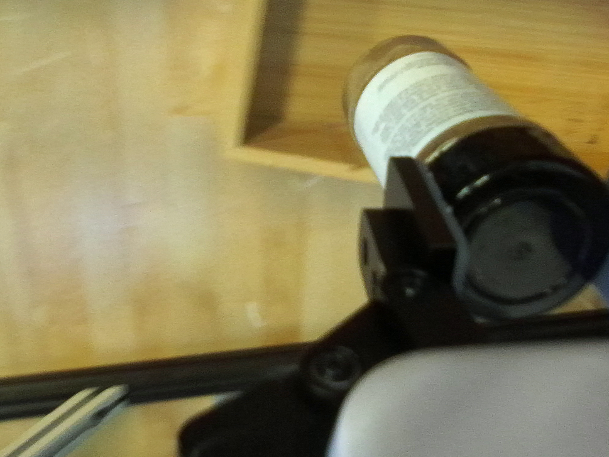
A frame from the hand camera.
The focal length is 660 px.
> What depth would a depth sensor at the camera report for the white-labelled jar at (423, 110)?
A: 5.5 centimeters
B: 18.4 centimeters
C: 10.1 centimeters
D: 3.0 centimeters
B
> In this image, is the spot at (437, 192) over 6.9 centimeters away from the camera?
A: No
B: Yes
B
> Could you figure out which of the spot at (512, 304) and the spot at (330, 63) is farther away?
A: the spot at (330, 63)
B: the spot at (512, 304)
A
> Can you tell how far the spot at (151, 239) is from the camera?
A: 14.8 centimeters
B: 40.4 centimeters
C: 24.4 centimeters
B
